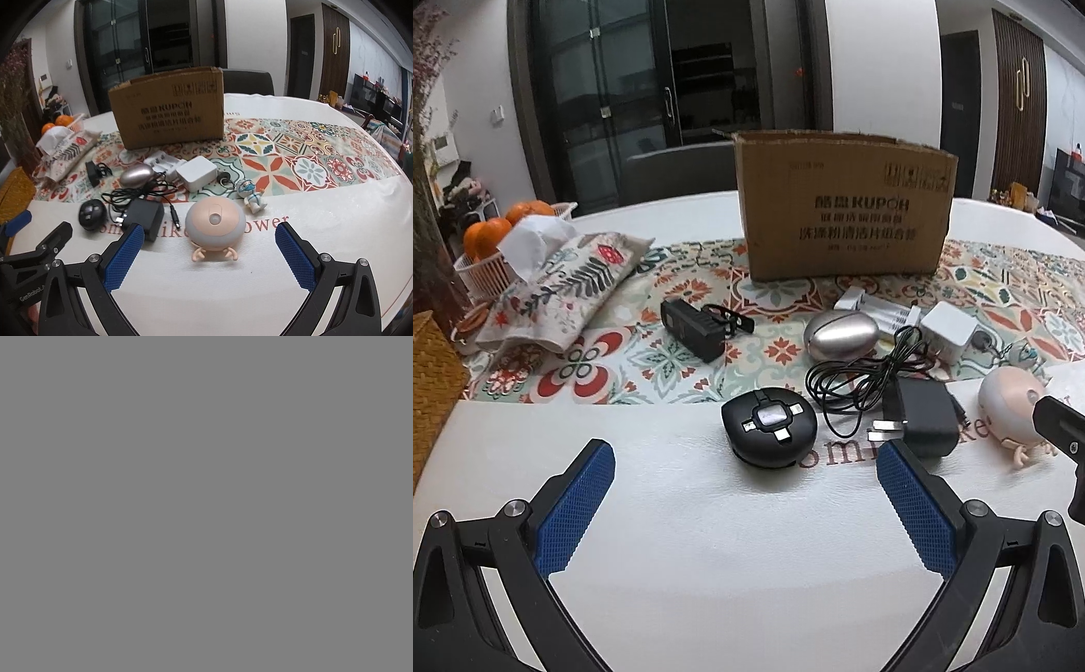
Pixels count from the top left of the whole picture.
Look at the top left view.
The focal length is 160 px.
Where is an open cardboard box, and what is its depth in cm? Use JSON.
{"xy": [168, 108], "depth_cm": 27.7}
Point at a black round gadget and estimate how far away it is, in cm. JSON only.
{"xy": [92, 213], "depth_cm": 18.1}
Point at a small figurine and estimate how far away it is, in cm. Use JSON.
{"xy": [250, 194], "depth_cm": 20.7}
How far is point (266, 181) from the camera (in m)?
0.246
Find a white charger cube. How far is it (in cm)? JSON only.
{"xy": [196, 172], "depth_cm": 23.6}
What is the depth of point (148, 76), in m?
0.334
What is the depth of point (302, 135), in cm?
36.0
